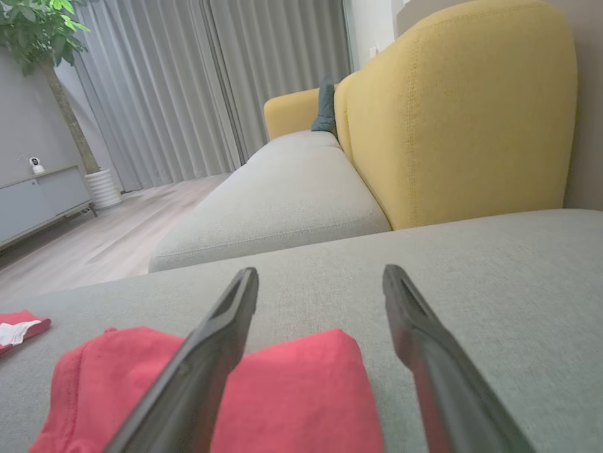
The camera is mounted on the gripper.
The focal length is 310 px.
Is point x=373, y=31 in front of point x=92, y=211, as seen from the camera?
Yep

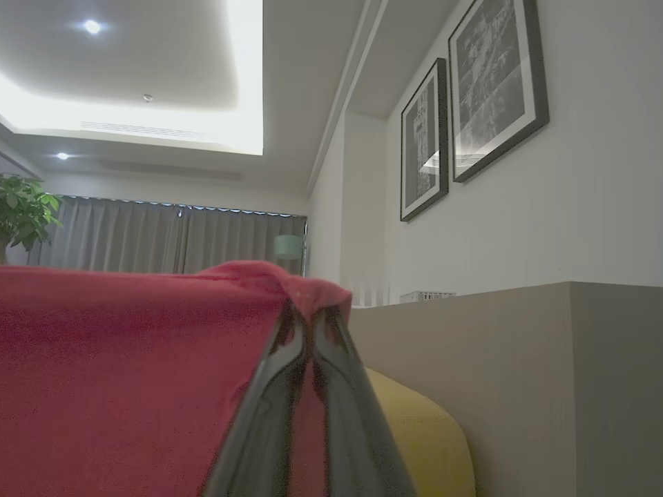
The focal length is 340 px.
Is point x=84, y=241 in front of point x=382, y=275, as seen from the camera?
Nope

